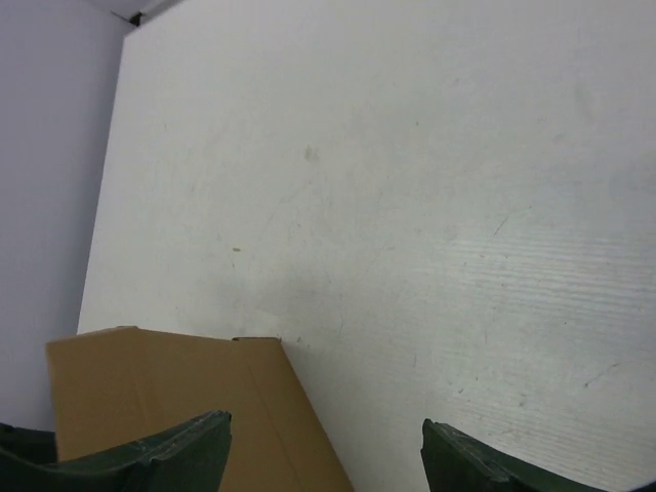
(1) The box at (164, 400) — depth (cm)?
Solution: 21.5
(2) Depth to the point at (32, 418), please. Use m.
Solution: 0.745
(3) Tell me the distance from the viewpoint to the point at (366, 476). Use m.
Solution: 0.327
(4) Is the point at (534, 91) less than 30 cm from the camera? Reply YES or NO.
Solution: YES
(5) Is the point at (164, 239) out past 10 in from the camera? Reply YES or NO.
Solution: YES
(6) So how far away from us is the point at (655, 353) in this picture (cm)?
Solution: 20.2
